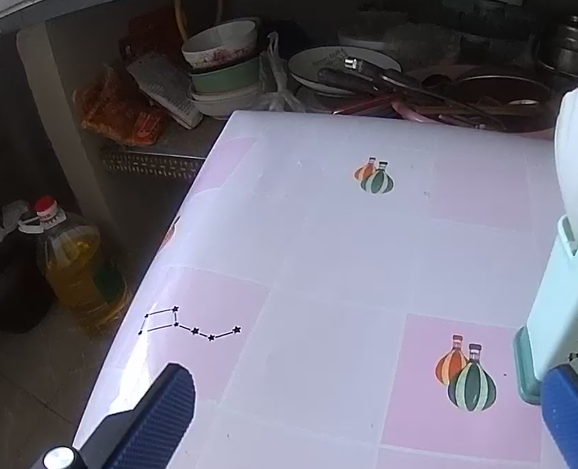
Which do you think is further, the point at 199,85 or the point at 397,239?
the point at 199,85

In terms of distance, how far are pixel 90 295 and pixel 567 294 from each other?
881 mm

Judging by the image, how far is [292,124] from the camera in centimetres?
49.2

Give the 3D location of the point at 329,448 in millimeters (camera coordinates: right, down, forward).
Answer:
(19, 121, 222)

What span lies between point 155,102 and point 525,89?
2.303ft

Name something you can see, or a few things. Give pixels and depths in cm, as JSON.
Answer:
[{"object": "table", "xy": [306, 271], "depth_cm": 32.3}]

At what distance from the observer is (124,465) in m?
0.073

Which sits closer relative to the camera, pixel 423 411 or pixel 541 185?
pixel 423 411

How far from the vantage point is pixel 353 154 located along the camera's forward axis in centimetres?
43.1

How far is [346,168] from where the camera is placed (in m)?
0.415

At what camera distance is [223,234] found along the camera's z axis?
1.195 ft

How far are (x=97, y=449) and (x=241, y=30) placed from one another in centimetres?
82.7

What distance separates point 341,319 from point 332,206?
0.120 metres

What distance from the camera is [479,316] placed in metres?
0.271

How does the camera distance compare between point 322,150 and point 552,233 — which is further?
point 322,150

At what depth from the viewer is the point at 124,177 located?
88.4 cm

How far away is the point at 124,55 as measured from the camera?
2.646ft

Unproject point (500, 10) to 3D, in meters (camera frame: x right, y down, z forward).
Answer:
(0.356, -0.408, 0.621)
